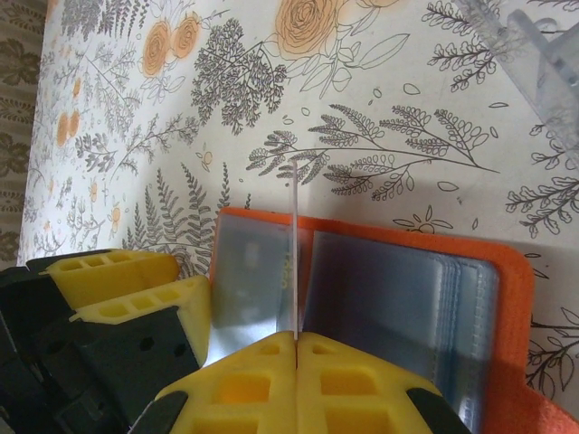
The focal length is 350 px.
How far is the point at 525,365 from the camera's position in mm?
86

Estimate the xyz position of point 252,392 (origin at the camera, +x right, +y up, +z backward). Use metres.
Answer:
(-0.008, -0.037, -0.073)

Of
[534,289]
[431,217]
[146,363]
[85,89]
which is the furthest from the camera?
[85,89]

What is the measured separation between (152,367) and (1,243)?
0.565 metres

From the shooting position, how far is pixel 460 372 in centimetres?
9.5

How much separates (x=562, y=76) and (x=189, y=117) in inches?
7.29

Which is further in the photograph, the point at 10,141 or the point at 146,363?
the point at 10,141

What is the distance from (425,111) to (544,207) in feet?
0.153

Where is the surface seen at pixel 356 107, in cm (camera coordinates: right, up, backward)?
(2.5, 4.2, -13.7)

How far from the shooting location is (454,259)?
0.098m

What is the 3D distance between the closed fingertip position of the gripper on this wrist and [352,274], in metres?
0.038

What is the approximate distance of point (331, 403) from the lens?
6.0cm

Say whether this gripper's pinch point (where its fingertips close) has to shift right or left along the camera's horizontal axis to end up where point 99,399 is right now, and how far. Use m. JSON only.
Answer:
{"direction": "left", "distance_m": 0.074}

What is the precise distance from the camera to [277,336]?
87mm

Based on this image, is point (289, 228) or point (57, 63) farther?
point (57, 63)

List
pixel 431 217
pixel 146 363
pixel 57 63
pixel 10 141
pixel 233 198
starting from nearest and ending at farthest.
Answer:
pixel 431 217 < pixel 146 363 < pixel 233 198 < pixel 57 63 < pixel 10 141

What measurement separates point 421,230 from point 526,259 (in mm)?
33

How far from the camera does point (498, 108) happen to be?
0.103m

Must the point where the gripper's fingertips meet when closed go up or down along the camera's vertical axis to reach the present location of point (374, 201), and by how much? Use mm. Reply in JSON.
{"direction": "up", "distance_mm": 41}

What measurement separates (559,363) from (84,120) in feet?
1.312

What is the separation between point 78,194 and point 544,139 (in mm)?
375

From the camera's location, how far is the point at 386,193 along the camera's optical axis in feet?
0.413

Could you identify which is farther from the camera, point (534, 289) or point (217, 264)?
point (217, 264)

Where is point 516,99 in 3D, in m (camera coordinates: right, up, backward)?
(0.064, 0.034, -0.101)

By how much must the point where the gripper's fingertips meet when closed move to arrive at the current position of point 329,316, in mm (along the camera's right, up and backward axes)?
(12, 0, -34)

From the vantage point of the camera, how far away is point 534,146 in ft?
0.318

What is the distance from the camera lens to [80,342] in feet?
0.397
